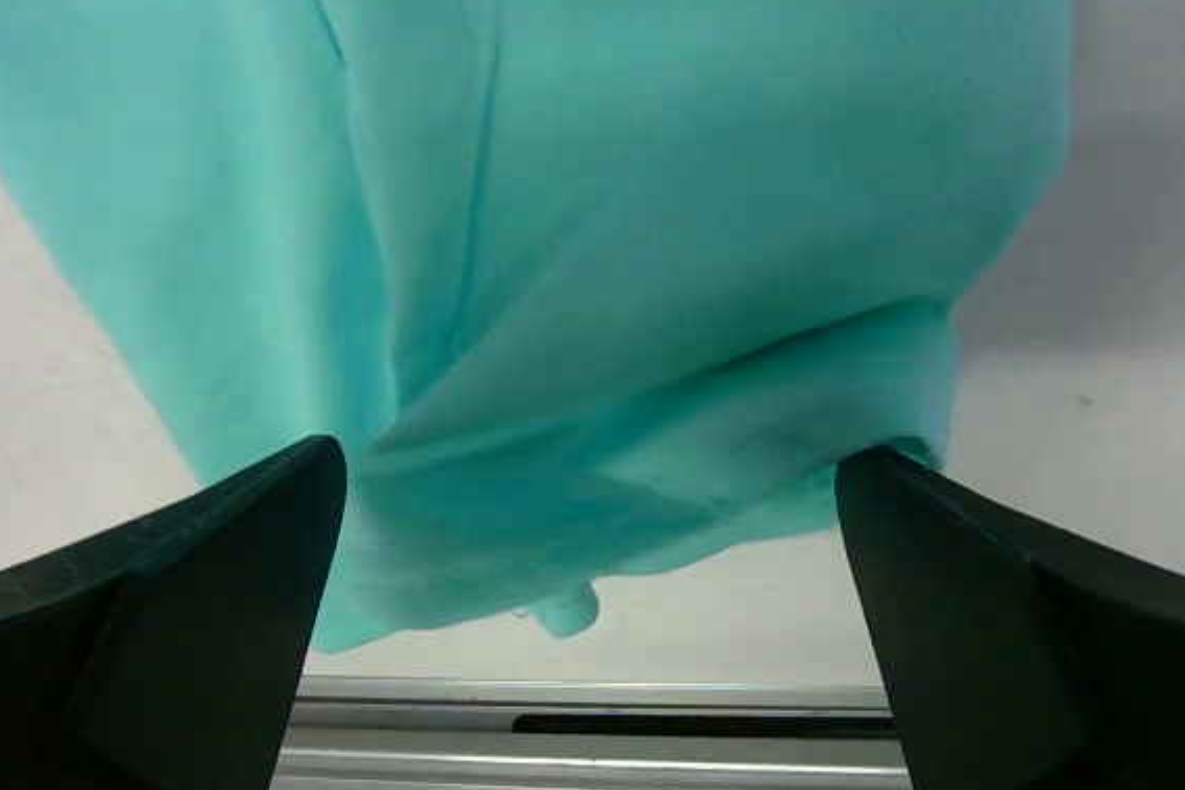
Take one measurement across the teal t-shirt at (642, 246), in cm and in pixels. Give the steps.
Actual size ≈ 21.4 cm
Edge pixels: (49, 246), (1000, 246)
Apparent size = 1000 - 49 = 951 px
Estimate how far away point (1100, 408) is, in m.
0.171
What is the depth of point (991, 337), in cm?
16.8
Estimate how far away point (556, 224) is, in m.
0.165
